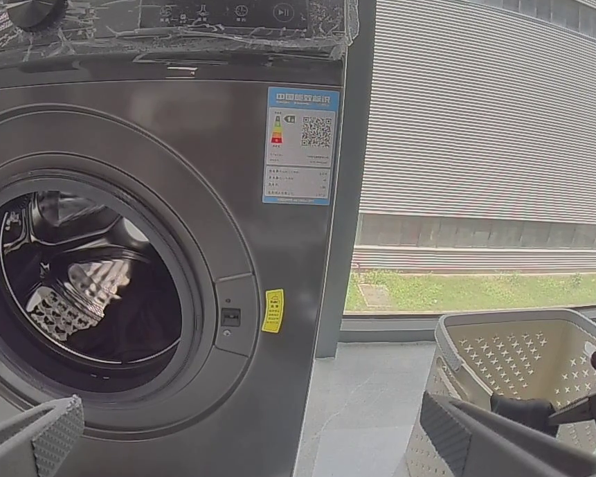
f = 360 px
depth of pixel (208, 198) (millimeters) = 342
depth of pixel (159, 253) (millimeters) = 360
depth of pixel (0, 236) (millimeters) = 397
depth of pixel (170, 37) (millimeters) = 274
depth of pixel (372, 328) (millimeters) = 1158
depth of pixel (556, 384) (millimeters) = 710
